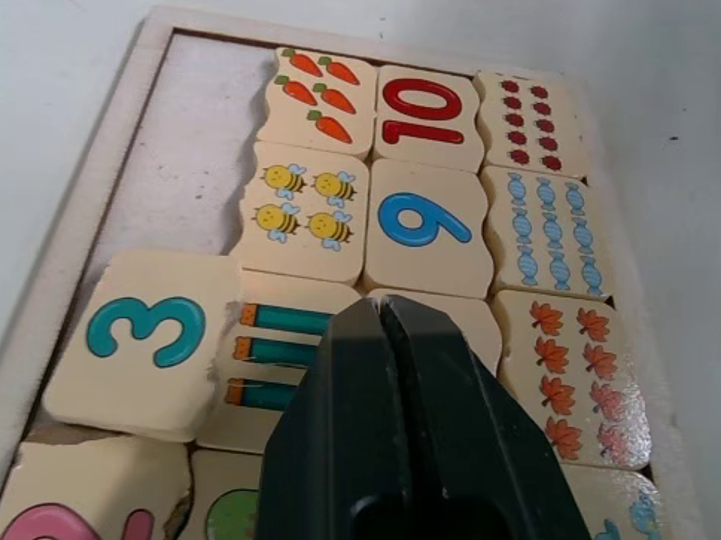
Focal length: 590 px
The depth of the surface at (618, 256) is 14.1 cm.
In the depth comparison of the surface at (151, 533) and the surface at (467, 14), the closer one is the surface at (151, 533).
Comparing the surface at (592, 389) with the surface at (650, 250), the object at greater depth is the surface at (650, 250).
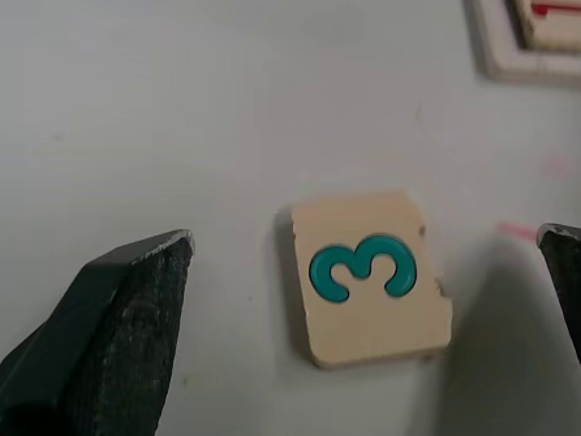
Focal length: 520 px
The depth of the surface at (384, 122) is 12.7 cm.
In the depth comparison of the surface at (543, 219) and the surface at (100, 273), the closer one is the surface at (100, 273).
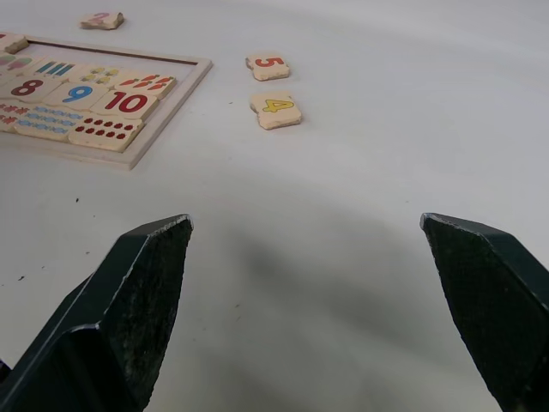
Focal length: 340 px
The depth of the surface at (88, 48) is 27.0 cm.
In the depth comparison of the surface at (390, 354) and the surface at (132, 142), the closer one is the surface at (390, 354).
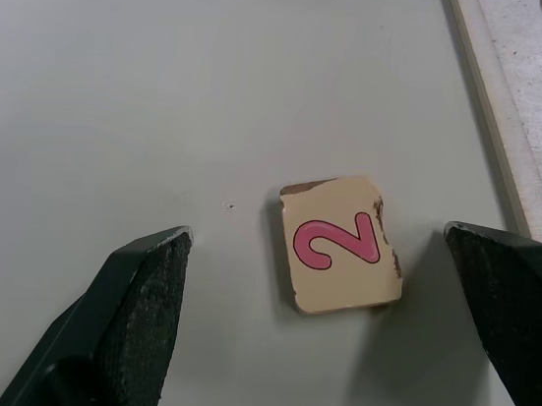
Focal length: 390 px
The depth of the surface at (150, 339) is 7.5 cm.
In the depth comparison of the surface at (484, 266) and the surface at (312, 176), the closer one is the surface at (484, 266).
